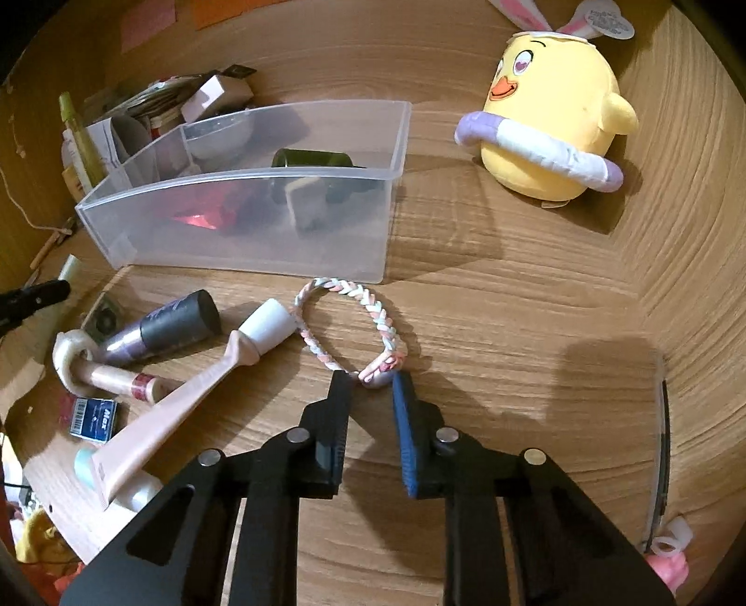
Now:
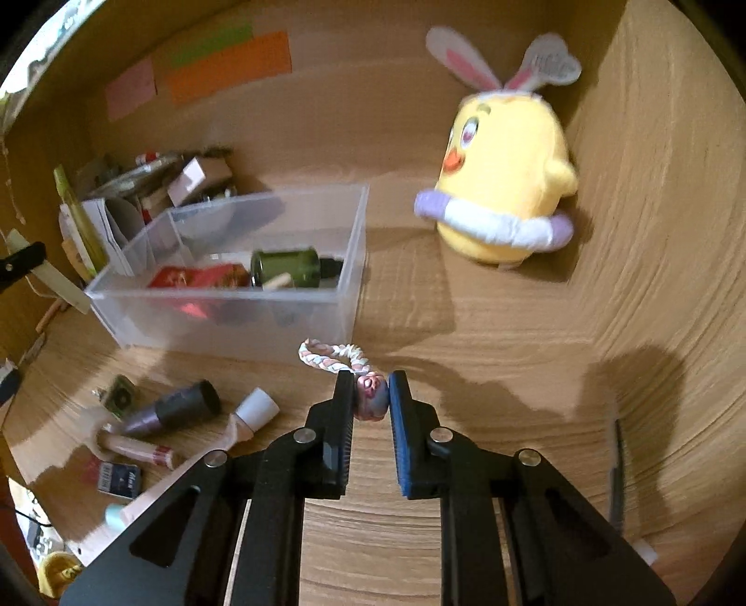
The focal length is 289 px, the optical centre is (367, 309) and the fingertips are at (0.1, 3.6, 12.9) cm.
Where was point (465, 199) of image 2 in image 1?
[518, 122]
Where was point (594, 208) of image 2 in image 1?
[644, 161]
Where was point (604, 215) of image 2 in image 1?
[656, 169]
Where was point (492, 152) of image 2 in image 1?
[547, 82]
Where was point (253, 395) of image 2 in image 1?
[265, 306]
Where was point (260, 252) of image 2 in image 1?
[284, 150]
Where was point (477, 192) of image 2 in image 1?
[530, 118]
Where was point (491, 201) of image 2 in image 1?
[546, 128]
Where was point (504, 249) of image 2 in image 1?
[558, 178]
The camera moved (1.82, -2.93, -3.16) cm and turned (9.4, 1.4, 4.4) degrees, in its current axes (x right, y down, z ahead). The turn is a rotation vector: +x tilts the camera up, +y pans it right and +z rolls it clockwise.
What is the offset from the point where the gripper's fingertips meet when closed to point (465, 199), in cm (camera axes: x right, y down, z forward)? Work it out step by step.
In image 1: (518, 122)
Lens distortion: too large to triangulate
Depth ~ 21.6 cm
Right of the camera ~ 8.1 cm
Down from the camera ~ -9.1 cm
From the fingertips = (right, down, depth) - fingertips = (8.1, -9.1, 21.6) - (0.1, 3.6, 12.9) = (8.0, -12.7, 8.7) cm
Between the fingers? no
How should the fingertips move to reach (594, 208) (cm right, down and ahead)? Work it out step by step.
In image 1: (644, 161)
Lens distortion: too large to triangulate
Depth ~ 19.0 cm
Right of the camera ~ 20.7 cm
Down from the camera ~ -9.2 cm
From the fingertips = (right, down, depth) - fingertips = (20.7, -9.2, 19.0) - (0.1, 3.6, 12.9) = (20.6, -12.8, 6.1) cm
Between the fingers? no
